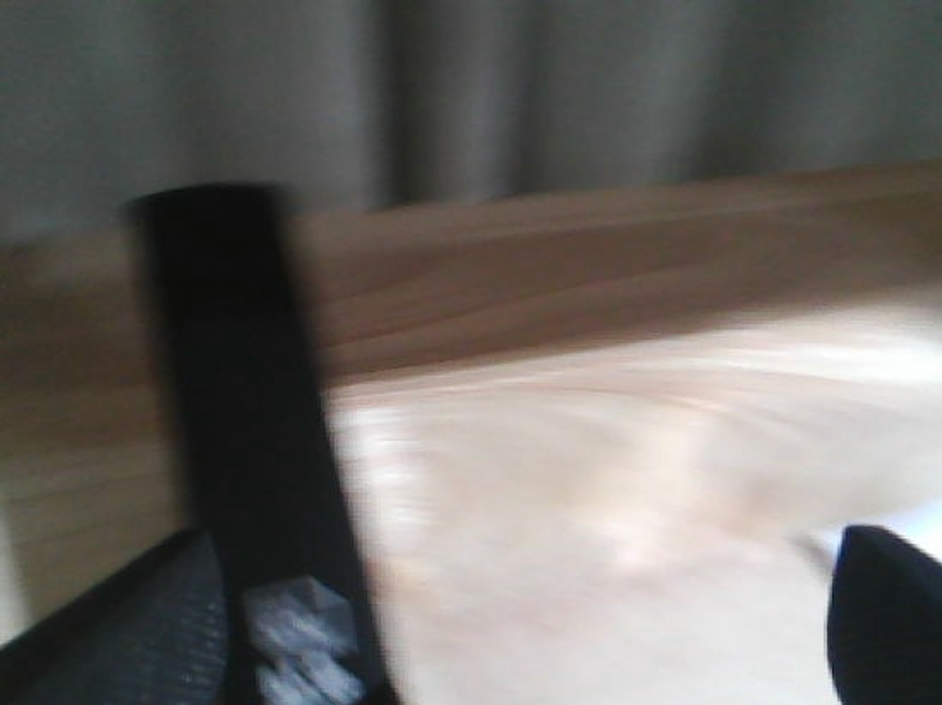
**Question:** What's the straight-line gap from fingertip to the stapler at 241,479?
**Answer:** 8.2cm

